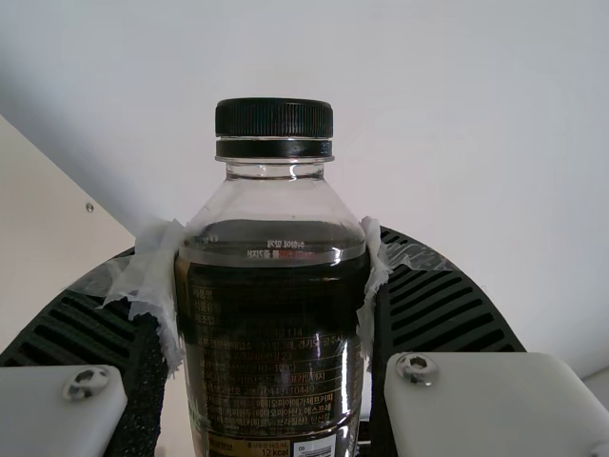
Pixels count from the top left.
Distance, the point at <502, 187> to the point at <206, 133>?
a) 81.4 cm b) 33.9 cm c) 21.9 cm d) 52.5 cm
d)
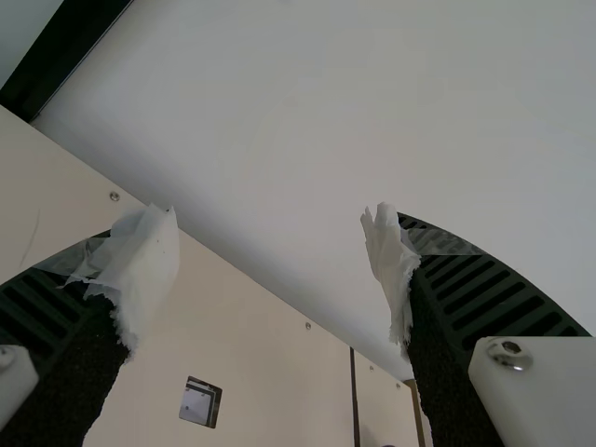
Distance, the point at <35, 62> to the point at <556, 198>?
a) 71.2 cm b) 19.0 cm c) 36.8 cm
a)
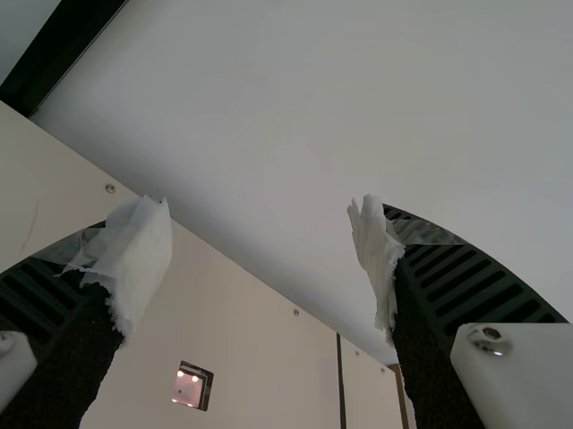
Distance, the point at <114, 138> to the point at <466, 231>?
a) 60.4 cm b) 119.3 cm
a)
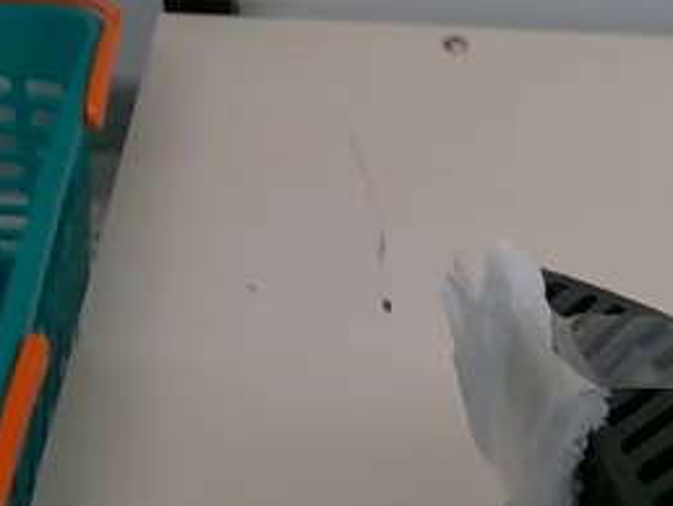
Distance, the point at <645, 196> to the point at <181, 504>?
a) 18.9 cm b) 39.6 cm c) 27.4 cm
c)
